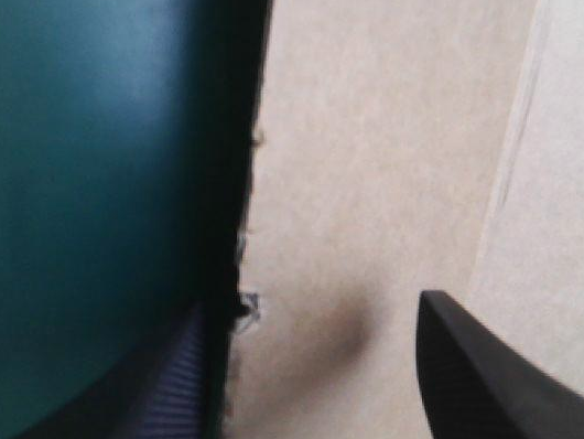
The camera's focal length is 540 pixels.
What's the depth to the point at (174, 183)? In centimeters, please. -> 13.0 cm
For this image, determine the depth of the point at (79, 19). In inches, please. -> 4.3 in
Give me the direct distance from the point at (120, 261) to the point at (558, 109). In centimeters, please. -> 14.9 cm
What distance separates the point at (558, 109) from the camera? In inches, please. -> 7.2 in
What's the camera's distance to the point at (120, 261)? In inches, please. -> 5.2 in
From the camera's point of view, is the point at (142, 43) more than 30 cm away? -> nope
